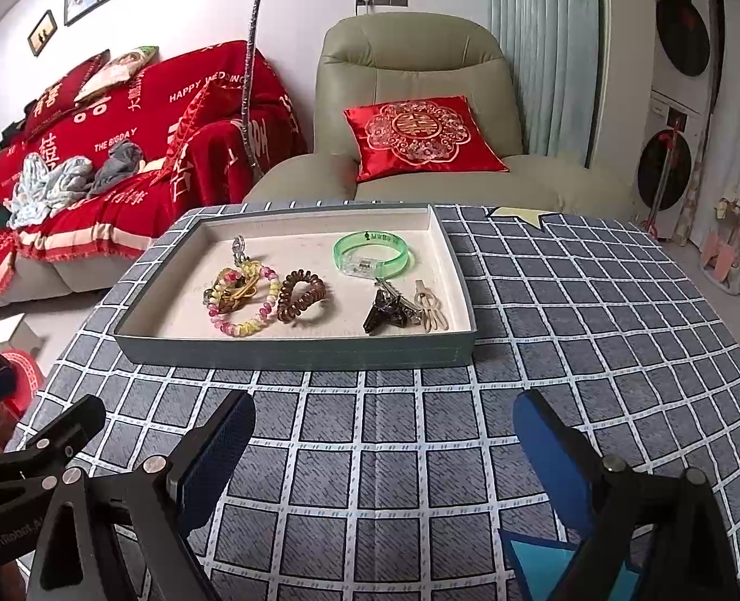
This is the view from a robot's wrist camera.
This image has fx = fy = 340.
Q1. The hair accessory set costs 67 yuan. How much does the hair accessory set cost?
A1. 67 yuan

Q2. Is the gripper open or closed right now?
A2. Open

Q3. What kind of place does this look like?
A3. It looks like a living room in a home, with a sofa and an armchair.

Q4. Depth comparison between the surface at x=143, y=296 and the checked tablecloth @ x=392, y=448: which is farther?
A4. the surface at x=143, y=296

Q5. distance from camera to the surface at x=638, y=447?
A5. 16.1 cm

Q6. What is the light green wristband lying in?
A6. A shallow tray

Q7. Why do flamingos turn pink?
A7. Flamingos turn pink because of pigments called carotenoids in the algae and shrimp they eat.

